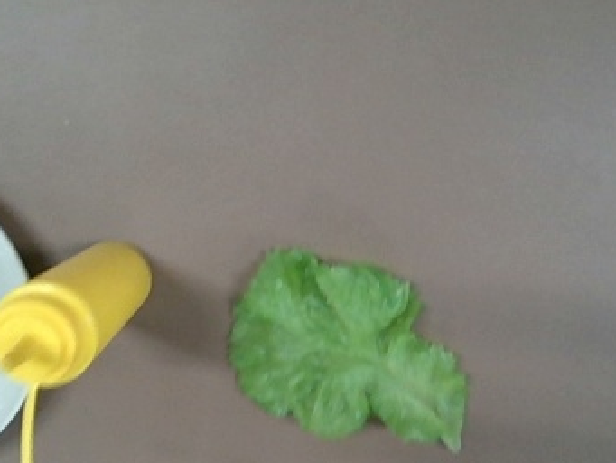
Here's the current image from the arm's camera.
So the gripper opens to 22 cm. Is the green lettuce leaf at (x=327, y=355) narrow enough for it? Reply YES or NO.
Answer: YES
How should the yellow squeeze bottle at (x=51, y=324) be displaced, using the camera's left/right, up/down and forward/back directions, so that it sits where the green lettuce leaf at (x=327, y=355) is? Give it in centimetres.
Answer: 12.2 cm right, then 2.3 cm down, then 14.3 cm forward
